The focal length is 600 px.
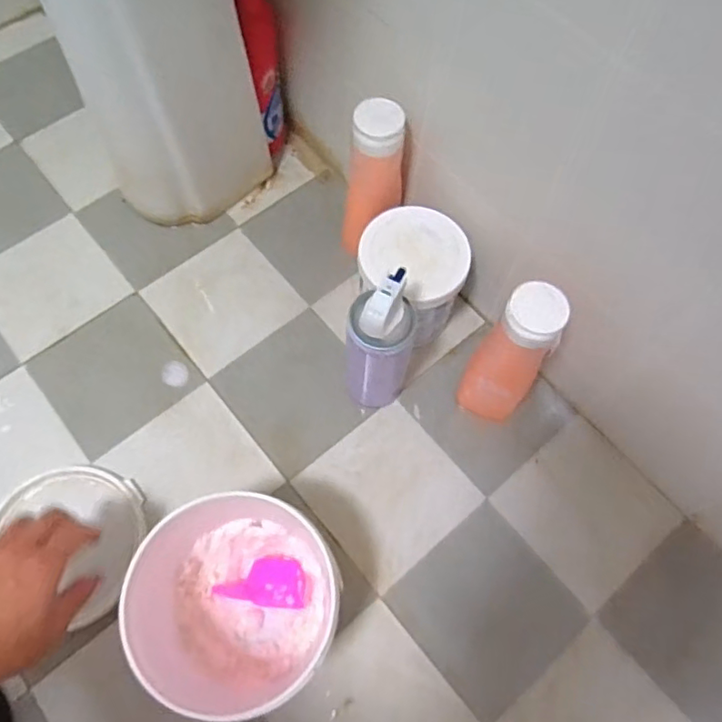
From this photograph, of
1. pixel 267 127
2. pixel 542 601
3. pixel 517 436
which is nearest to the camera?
pixel 542 601

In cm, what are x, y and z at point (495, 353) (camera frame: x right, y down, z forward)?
(12.8, -0.7, 57.6)

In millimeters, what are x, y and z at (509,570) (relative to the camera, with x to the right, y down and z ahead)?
(154, 218, 624)

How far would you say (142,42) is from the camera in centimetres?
56.1

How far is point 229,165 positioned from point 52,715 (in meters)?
0.60

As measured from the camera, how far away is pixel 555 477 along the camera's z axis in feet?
2.17

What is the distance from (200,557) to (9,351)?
345mm

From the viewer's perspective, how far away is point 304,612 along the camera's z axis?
57.4cm

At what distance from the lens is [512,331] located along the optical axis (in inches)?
19.77

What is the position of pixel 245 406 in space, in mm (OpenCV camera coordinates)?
(-133, 53, 691)

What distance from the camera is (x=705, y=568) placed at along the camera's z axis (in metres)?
0.63

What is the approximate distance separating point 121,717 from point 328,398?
36.9 cm

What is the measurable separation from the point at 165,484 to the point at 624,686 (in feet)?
1.66

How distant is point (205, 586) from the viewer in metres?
0.58

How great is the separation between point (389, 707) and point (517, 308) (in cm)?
38.8

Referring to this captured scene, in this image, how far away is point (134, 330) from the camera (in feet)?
2.35

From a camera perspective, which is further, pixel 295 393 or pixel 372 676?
pixel 295 393

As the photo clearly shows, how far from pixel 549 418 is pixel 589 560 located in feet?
0.51

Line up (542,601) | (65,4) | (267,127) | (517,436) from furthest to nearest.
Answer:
(267,127), (517,436), (542,601), (65,4)

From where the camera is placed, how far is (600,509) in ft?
2.14

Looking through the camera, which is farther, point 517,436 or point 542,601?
point 517,436

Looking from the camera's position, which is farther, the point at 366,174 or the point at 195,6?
the point at 366,174

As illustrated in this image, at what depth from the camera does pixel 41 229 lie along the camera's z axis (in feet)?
2.51
